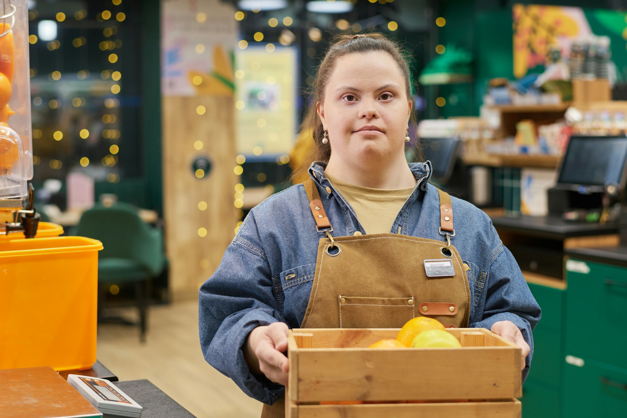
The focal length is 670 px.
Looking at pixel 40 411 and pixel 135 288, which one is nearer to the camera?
pixel 40 411

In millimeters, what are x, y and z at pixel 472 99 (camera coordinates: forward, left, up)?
(6797, -1612, 1103)

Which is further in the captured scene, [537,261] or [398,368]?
[537,261]

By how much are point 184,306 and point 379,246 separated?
507 cm

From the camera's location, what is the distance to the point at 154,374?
438 centimetres

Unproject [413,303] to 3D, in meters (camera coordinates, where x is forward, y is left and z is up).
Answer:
(1.37, -0.20, -0.19)

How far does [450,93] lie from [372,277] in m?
6.12

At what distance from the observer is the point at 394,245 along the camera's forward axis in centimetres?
139

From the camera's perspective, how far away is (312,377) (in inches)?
40.9

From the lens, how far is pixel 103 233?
197 inches

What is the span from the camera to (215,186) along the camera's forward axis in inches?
250

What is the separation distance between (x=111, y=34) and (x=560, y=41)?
13.0 feet

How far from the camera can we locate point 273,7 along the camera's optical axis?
655 cm

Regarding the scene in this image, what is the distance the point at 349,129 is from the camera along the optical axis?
1408 millimetres

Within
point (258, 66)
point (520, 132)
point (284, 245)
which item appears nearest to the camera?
point (284, 245)

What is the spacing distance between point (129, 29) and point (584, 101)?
4.20 metres

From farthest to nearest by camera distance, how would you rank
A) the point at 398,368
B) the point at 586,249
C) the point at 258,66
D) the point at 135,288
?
the point at 258,66, the point at 135,288, the point at 586,249, the point at 398,368

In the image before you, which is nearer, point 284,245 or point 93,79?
point 284,245

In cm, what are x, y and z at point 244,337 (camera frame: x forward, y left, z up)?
(127, 13, -24)

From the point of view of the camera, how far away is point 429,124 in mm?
6008

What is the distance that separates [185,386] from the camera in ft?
13.7

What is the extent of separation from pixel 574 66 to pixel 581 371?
188 centimetres

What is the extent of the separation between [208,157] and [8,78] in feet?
15.7
